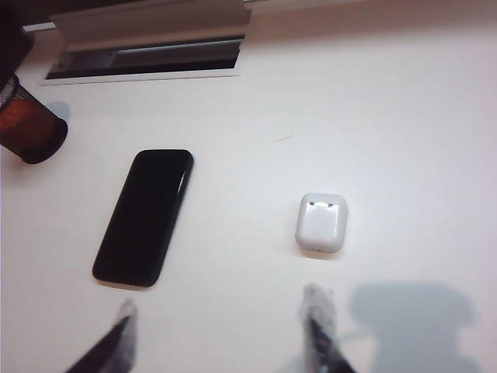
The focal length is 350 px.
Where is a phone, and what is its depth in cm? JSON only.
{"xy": [144, 216], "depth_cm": 39.9}
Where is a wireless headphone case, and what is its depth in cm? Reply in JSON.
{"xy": [321, 222], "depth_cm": 32.7}
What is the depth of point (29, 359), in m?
0.367
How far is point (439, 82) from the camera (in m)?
0.381
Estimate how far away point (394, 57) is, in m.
0.415
